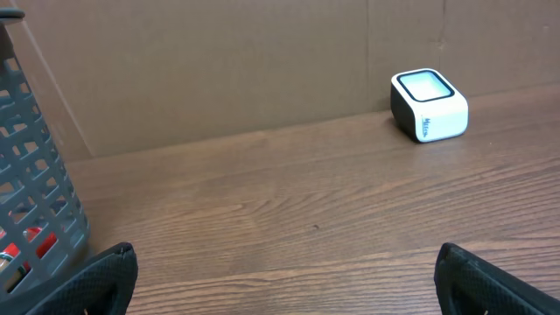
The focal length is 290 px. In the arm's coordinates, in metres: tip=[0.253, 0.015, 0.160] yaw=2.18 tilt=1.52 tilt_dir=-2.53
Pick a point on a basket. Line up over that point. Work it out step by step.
Basket: pixel (44, 220)
Spot straight below the gripper: below the picture
Error right in the picture ≈ -0.264 m
Error up in the picture ≈ 0.160 m
Picture right, in the arm's axes = (cos(yaw), sin(yaw)) = (cos(2.18), sin(2.18)) = (-0.572, 0.820)
Picture up, in the arm's axes = (-sin(yaw), cos(yaw)) = (-0.820, -0.572)
Move = error right · picture right + error up · picture up = -0.264 · (-0.572, 0.820) + 0.160 · (-0.820, -0.572) = (0.020, -0.308) m
New position = tip + move = (0.253, 0.015) + (0.020, -0.308) = (0.273, -0.293) m
Distance to move = √(0.020² + (-0.308)²) = 0.309 m
Lined up already (within 0.02 m)? 0.309 ≥ 0.02, so no
